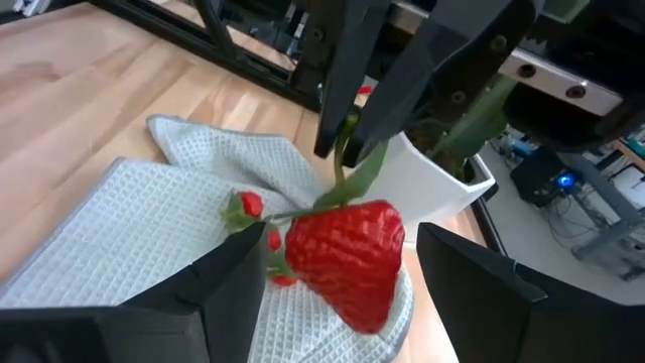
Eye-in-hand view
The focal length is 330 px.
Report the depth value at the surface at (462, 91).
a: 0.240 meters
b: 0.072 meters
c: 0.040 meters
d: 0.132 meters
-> d
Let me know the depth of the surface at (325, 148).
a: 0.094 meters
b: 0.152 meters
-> a
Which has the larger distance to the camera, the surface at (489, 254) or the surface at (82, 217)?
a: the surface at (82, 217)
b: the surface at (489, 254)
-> a
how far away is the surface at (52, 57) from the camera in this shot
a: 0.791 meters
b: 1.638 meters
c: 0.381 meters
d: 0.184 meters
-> c
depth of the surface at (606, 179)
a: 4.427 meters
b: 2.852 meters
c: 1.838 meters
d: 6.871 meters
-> b
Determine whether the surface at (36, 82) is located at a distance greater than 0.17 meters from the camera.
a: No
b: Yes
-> b
